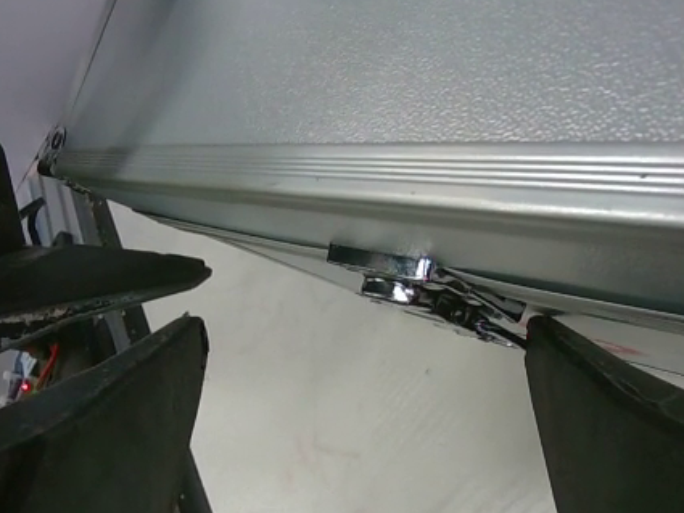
Measured from the camera, pixel (551, 319) is 135 mm away.
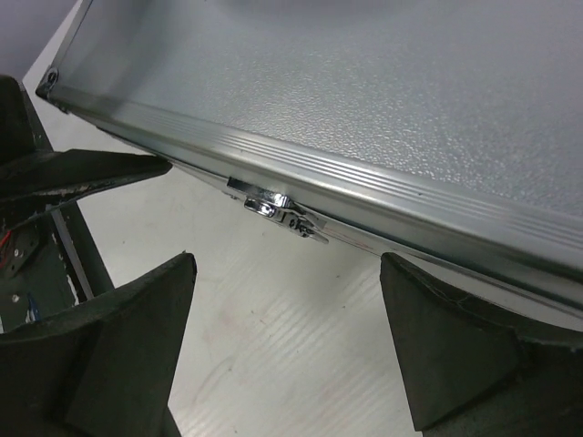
Measured from the camera, pixel (230, 279) is 281 mm away.
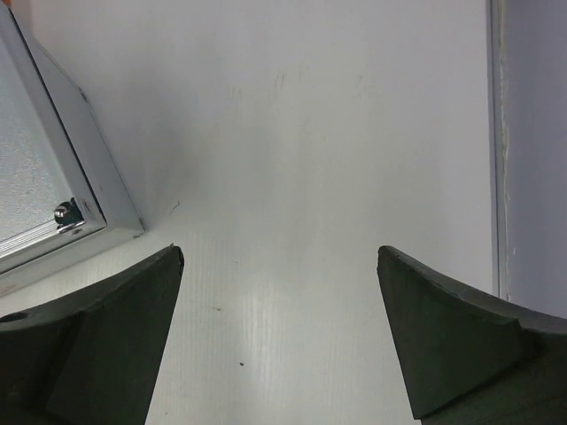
Measured from the camera, pixel (208, 395) is 339 mm away.
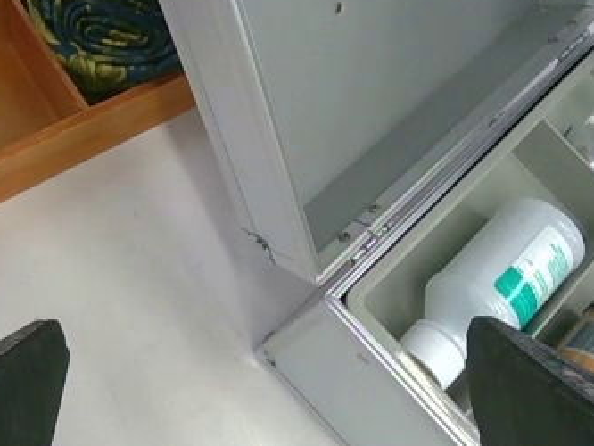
Measured from the camera, pixel (27, 95) is 397 mm away.
